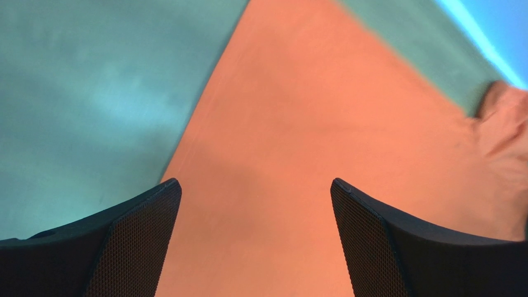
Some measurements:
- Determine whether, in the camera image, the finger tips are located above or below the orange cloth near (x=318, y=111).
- Below.
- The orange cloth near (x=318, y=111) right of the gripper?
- yes
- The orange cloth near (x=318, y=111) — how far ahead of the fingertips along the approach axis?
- 6.0in.
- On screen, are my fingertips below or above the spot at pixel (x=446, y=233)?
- Above.
